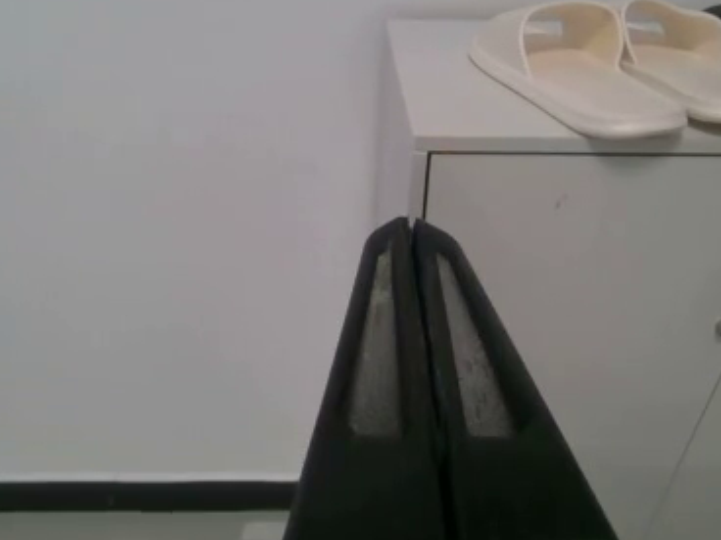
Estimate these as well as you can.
- Judging by depth only, is pixel 598,40 nearer to the viewer than pixel 6,177? (Y/N)
= Y.
- What is the distance between the camera and pixel 222,460 (centimetres)?
= 81.9
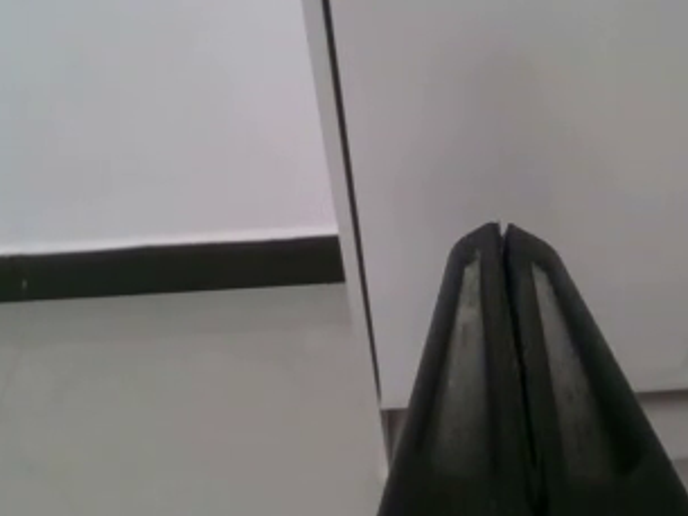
- Judging by depth only, is pixel 210,359 nearer to the viewer than pixel 580,194? (Y/N)
= N.
- What is the distance between the camera and pixel 574,111 (centimetres)?
= 32.8
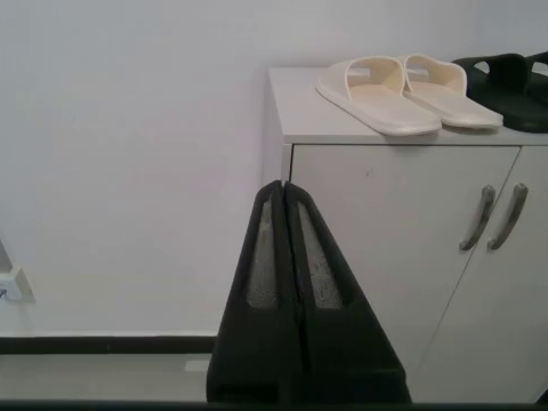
- Judging by depth only, is pixel 186,42 nearer to the viewer than pixel 530,375? (Y/N)
= Y.
- What is the distance between the camera and pixel 190,373 (centimetres)?
= 81.8
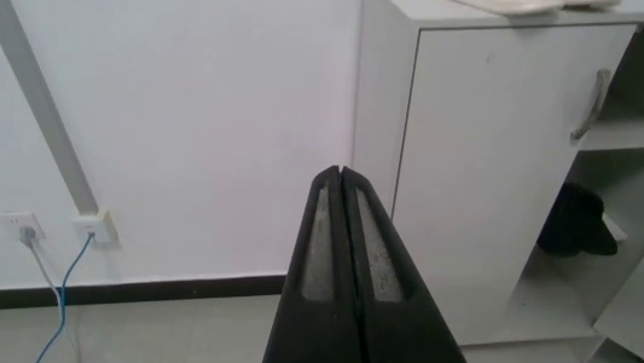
- Judging by depth only, is pixel 495,12 nearer to the viewer than pixel 465,174? (Y/N)
= Y.
- What is the distance between the camera and pixel 406,80 (centimetres)?
= 40.0
